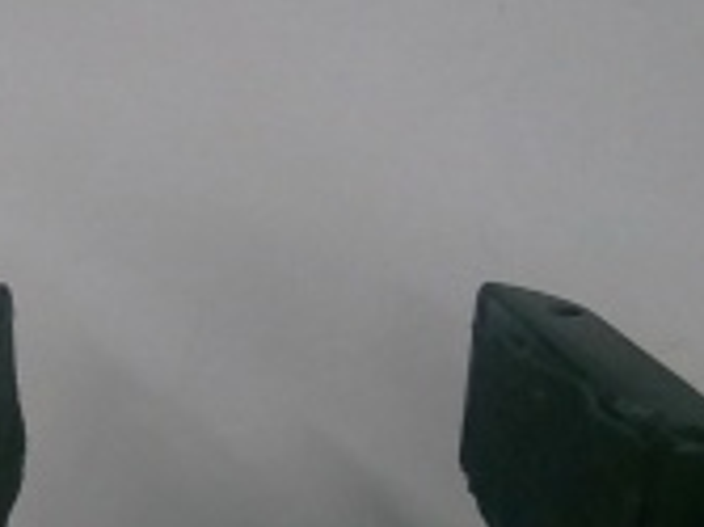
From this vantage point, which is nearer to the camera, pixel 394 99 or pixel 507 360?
pixel 507 360

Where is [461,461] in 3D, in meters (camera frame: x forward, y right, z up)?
(0.120, 0.013, -0.025)

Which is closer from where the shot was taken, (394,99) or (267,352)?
(267,352)

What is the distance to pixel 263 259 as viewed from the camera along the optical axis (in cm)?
14.3

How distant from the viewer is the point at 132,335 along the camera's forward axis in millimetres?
134

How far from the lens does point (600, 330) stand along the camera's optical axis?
90 mm

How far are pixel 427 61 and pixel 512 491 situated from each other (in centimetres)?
9.5

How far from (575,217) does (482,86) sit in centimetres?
2.9

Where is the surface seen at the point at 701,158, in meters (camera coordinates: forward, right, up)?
(0.162, 0.055, 0.017)

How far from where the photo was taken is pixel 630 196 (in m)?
0.157

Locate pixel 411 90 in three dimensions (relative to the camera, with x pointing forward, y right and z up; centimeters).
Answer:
(16.4, 0.9, 3.0)

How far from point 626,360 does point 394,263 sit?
64mm

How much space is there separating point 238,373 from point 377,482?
0.98 inches

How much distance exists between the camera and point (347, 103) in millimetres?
161

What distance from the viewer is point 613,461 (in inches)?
2.97

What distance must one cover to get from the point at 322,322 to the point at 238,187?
0.028 meters

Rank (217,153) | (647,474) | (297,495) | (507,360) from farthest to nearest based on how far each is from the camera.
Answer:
(217,153), (297,495), (507,360), (647,474)

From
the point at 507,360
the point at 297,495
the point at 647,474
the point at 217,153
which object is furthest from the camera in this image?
the point at 217,153

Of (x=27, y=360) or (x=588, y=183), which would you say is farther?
(x=588, y=183)

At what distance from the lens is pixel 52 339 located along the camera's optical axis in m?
0.132

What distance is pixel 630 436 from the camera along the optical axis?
7.3 centimetres

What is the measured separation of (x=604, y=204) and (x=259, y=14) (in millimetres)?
68

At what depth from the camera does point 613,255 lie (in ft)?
0.495
